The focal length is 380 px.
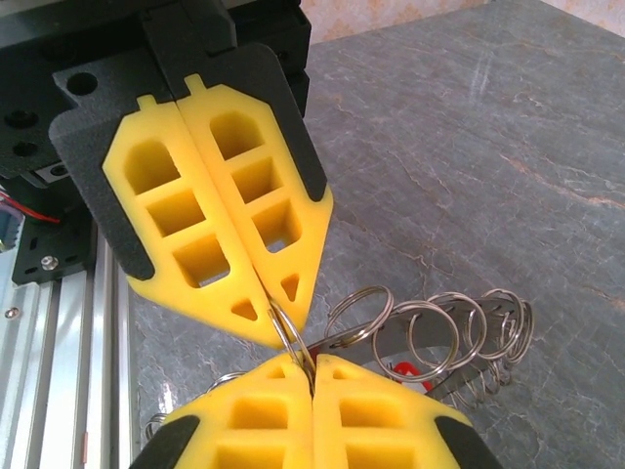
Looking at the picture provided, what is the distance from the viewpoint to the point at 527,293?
0.973 ft

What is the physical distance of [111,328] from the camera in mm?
308

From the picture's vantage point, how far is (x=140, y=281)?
0.083m

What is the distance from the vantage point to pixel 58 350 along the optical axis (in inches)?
11.82

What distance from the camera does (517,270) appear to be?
0.311 meters

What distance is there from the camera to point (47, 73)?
0.086 meters

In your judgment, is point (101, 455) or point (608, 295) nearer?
point (101, 455)

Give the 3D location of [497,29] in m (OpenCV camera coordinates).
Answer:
(0.286, -0.318, 0.597)

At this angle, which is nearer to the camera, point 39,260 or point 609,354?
point 609,354

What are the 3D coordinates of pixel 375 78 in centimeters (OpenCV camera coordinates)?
(8.2, -21.2, 53.0)

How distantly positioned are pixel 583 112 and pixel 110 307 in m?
0.538

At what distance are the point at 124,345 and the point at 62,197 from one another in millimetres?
172

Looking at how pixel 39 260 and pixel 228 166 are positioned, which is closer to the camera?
pixel 228 166

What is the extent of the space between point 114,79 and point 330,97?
1.476 feet

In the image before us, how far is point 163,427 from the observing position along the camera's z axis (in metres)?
0.061

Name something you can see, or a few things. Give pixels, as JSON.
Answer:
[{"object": "wire coil", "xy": [459, 333]}]

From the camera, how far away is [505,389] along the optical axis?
253 millimetres

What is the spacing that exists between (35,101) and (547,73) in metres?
0.583
